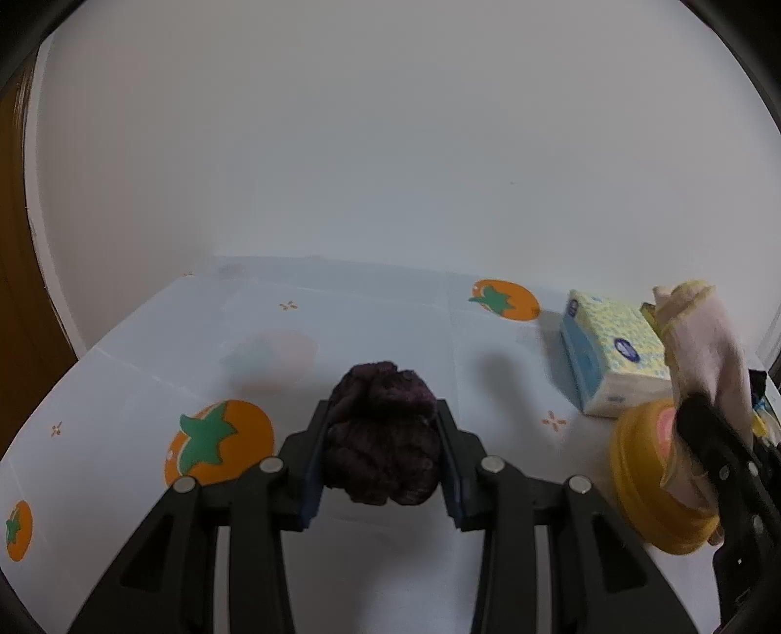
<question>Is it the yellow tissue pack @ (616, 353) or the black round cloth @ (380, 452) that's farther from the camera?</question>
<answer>The yellow tissue pack</answer>
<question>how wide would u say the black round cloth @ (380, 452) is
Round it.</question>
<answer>0.03 metres</answer>
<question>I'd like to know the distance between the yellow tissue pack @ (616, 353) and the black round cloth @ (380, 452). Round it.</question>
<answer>0.20 metres</answer>
